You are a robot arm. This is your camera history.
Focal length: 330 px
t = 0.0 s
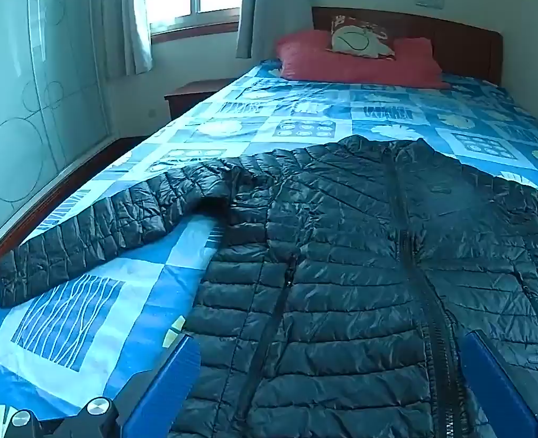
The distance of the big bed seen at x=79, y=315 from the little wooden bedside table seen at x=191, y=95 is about 173.3 cm.
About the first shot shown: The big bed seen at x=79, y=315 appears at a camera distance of 36.3 cm.
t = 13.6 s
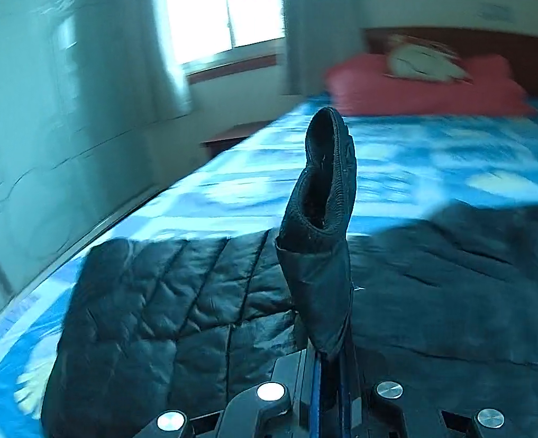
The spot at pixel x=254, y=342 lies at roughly 20.9 cm from the camera.
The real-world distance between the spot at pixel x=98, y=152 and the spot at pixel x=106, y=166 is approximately 11.8 cm.
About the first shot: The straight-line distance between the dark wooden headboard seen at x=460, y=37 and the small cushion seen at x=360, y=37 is 65.6 cm.
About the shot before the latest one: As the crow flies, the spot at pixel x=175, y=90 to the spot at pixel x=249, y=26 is 63.1 cm.
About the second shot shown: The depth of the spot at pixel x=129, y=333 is 24.1 cm.
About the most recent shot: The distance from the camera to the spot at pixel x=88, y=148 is 197.3 cm.
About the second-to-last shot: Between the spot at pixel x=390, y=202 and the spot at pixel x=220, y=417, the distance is 36.0 cm.
